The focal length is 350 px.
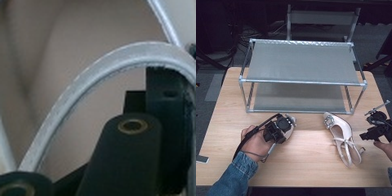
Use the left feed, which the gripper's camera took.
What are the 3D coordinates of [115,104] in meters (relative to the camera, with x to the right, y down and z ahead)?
(0.008, 0.003, 0.148)

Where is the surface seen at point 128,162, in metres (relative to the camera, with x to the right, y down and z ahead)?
(0.006, 0.012, 0.067)

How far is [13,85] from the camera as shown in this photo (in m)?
0.160

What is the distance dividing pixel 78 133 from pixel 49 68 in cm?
3.0

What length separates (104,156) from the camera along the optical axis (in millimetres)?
70

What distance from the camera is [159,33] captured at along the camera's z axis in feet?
0.463

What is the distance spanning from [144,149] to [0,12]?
0.110 m

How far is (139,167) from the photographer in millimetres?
66

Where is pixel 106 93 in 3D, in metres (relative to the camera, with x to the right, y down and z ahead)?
(0.004, -0.002, 0.149)

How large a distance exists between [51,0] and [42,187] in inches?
4.07

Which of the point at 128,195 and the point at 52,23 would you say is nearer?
the point at 128,195

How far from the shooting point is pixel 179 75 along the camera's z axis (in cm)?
9.6

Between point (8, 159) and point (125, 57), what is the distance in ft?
0.283

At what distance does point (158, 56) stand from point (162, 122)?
0.070 feet

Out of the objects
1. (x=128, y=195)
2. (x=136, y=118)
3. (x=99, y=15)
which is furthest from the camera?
(x=99, y=15)

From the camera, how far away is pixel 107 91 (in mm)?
148

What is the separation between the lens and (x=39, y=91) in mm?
158

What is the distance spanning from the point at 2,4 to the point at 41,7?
17 mm

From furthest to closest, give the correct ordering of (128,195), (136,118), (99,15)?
(99,15)
(136,118)
(128,195)

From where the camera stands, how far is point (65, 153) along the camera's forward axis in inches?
6.07

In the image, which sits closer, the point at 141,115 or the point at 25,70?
the point at 141,115

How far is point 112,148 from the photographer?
0.072 meters
